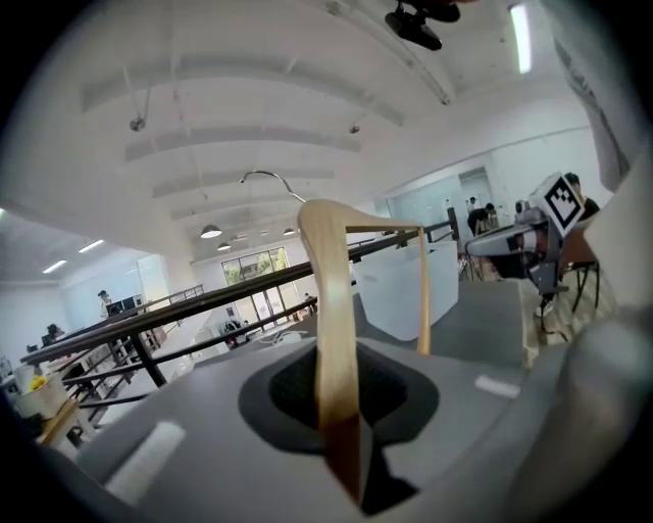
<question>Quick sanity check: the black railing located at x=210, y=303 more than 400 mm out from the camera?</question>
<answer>Yes.</answer>
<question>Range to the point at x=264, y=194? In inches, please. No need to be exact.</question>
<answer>Looks like 194 in.</answer>
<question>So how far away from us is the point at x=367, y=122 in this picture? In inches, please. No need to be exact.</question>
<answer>The point at x=367, y=122 sits about 112 in away.</answer>
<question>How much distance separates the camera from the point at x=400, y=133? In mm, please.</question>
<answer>Roughly 3040 mm.</answer>
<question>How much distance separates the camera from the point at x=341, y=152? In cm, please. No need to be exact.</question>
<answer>The depth is 401 cm.</answer>
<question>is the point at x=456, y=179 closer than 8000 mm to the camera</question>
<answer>Yes.</answer>
